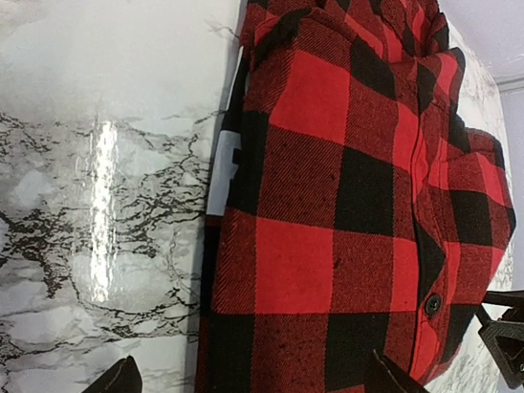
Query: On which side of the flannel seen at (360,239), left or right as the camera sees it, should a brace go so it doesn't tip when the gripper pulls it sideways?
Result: Left.
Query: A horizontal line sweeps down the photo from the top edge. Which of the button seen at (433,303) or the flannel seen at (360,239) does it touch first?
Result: The flannel.
